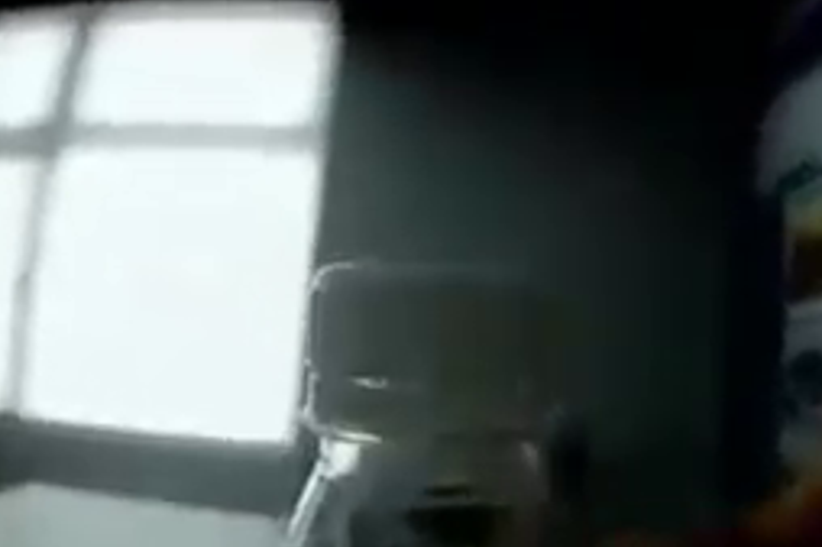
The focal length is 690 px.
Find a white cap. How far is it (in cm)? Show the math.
Location: (422, 351)
Edges: (432, 267), (432, 432)
Span in pixels = 432 - 267 = 165 px
Actual span: about 2.1 cm
Depth = focal length * actual span / span in pixels = 690 * 2.1 / 165 = 8.8 cm
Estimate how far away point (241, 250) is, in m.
2.458
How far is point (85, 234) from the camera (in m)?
2.442
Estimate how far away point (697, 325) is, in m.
2.426
